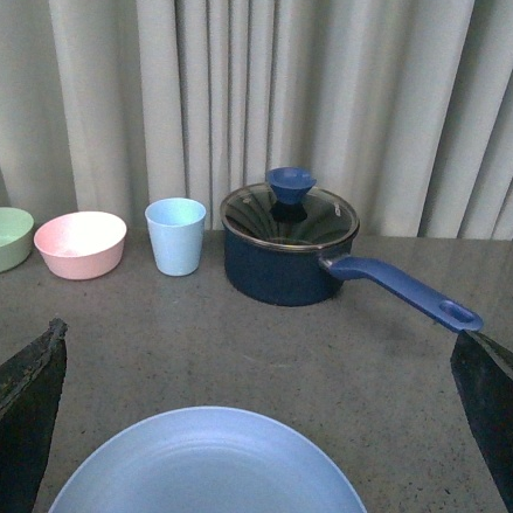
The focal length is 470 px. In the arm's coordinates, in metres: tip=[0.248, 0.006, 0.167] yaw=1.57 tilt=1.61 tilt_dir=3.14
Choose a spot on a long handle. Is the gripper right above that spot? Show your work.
Long handle: at (413, 291)
Where the gripper would land: below the image
Offset right in the image ≈ 0.161 m
Offset up in the image ≈ 0.266 m
Image right, in the arm's axes = (cos(yaw), sin(yaw)) = (cos(1.57), sin(1.57)) = (0.001, 1.000)
Image up, in the arm's axes = (-sin(yaw), cos(yaw)) = (-1.000, 0.001)
Move = offset right · image right + offset up · image up = 0.161 · (0.001, 1.000) + 0.266 · (-1.000, 0.001) = (-0.266, 0.161) m
New position = tip + move = (0.248, 0.006) + (-0.266, 0.161) = (-0.018, 0.167) m
Length of the move = √((-0.266)² + 0.161²) = 0.311 m
Lined up (within 0.02 m)? 0.311 ≥ 0.02, so no
